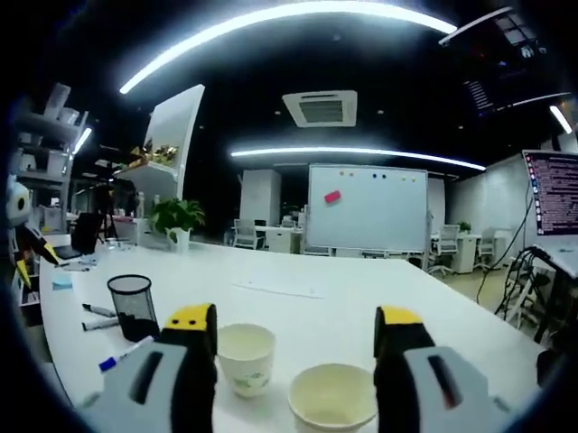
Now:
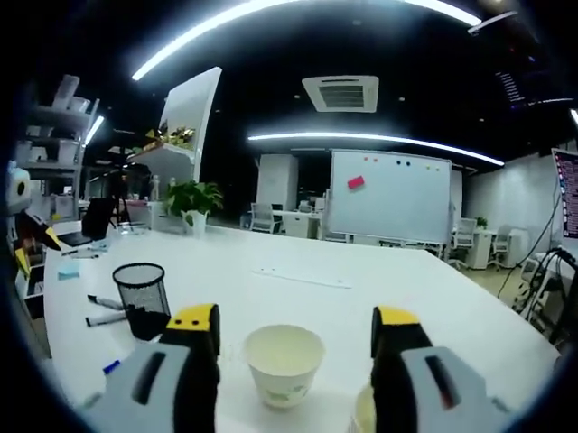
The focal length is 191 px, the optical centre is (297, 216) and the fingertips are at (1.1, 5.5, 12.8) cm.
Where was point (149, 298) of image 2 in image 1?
[138, 306]
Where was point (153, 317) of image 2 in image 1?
[142, 324]
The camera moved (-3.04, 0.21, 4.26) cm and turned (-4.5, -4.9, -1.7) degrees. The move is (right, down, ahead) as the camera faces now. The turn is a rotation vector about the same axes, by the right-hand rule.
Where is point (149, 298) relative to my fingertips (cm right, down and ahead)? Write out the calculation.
In image 1: (138, 306)
Lens distortion: too large to triangulate
Depth ≈ 17.5 cm
Right of the camera ≈ -19.2 cm
Down from the camera ≈ 10.6 cm
Offset = (right, down, depth) - fingertips = (-19.2, 10.6, 17.5) - (1.1, 5.5, 12.8) = (-20.3, 5.1, 4.7) cm
Between the fingers? no
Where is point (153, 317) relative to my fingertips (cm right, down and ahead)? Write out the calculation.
In image 1: (142, 324)
Lens distortion: too large to triangulate
Depth ≈ 17.9 cm
Right of the camera ≈ -19.8 cm
Down from the camera ≈ 14.0 cm
Offset = (right, down, depth) - fingertips = (-19.8, 14.0, 17.9) - (1.1, 5.5, 12.8) = (-20.9, 8.5, 5.1) cm
Between the fingers? no
